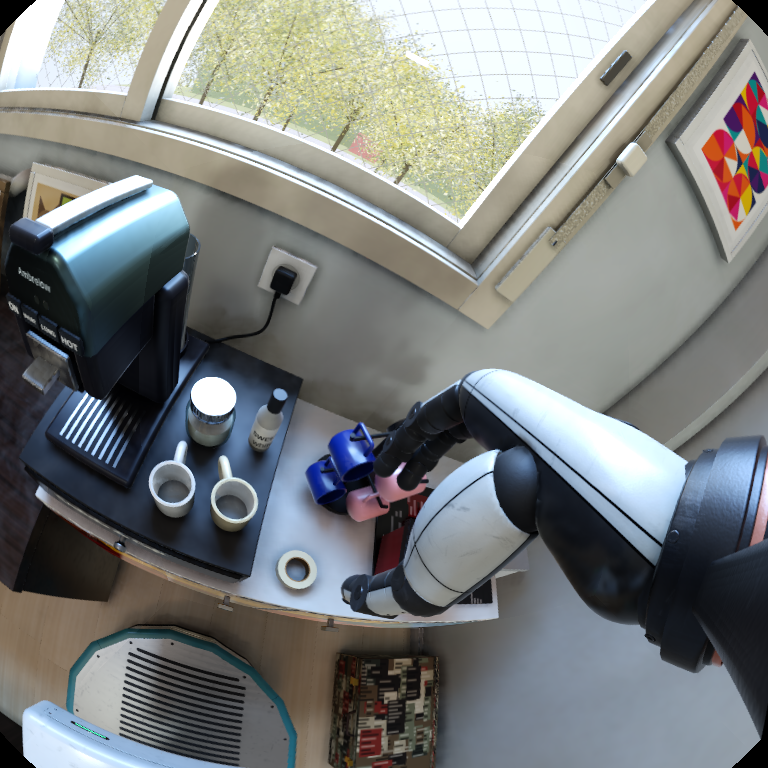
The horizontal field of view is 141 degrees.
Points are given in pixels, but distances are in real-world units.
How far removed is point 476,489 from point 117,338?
25.9 cm

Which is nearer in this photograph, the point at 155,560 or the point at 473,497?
the point at 473,497

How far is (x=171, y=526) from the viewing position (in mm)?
270

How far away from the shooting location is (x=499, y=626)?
0.730 m

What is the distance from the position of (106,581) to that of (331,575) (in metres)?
0.822

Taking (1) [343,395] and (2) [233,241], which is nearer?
(2) [233,241]

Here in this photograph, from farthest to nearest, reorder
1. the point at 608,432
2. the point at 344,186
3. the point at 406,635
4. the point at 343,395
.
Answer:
the point at 406,635 → the point at 343,395 → the point at 344,186 → the point at 608,432

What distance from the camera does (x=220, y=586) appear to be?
0.327m

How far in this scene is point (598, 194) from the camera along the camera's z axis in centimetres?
32.5

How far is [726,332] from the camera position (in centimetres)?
40.1

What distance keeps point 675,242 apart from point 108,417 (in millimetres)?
956

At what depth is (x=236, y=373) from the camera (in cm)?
45.2

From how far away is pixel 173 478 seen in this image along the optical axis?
29.6 cm

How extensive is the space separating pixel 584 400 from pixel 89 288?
882mm

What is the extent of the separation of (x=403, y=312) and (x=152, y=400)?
16.59 inches

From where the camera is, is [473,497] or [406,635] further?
[406,635]

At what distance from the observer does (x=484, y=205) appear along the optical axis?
0.438 meters

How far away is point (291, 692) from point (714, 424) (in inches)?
58.12

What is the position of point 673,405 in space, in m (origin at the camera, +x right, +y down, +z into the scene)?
(0.678, 0.050, 0.508)

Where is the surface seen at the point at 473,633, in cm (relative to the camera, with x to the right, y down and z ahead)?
(30.4, 84.7, 79.3)

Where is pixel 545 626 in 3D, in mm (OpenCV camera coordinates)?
(452, 678, 604)

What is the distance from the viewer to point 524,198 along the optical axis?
0.420 metres

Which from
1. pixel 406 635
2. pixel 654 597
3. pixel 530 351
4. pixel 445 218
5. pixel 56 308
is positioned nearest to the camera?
pixel 654 597
